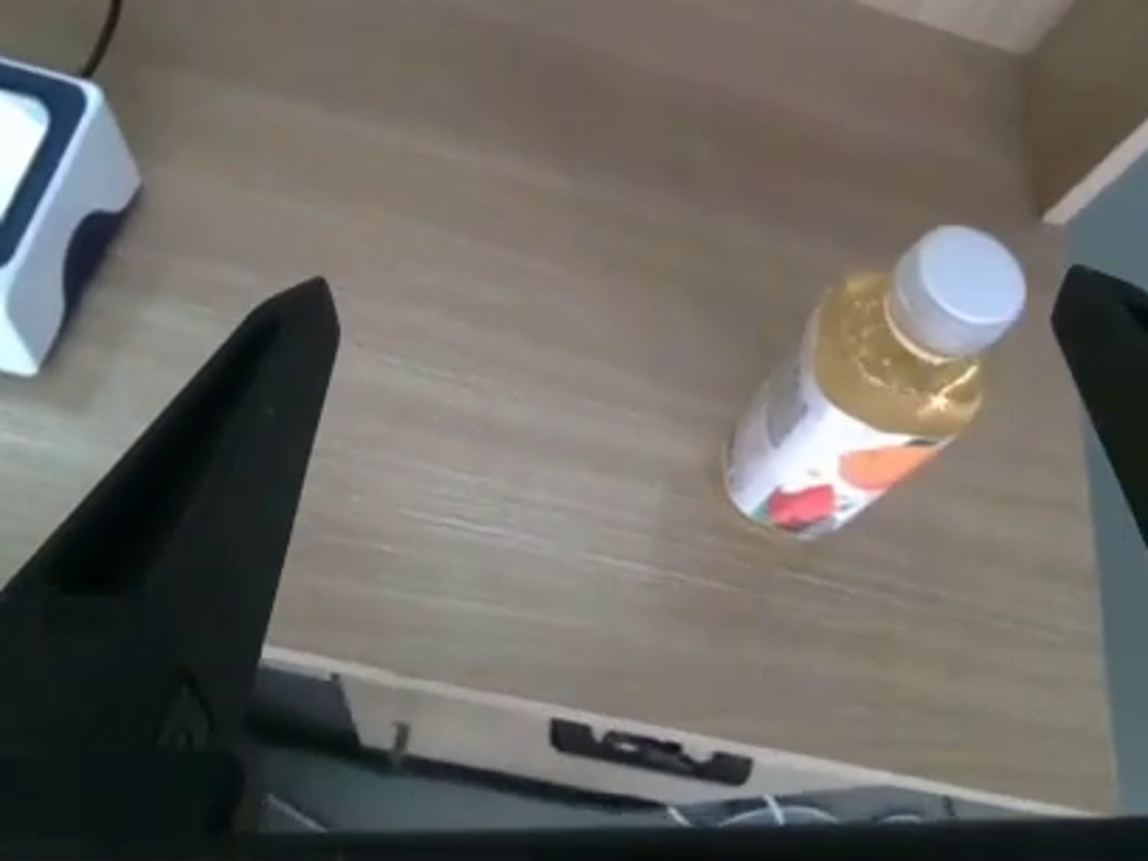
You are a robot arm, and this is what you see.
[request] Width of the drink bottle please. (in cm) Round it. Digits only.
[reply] 7
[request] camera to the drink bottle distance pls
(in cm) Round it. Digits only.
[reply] 32
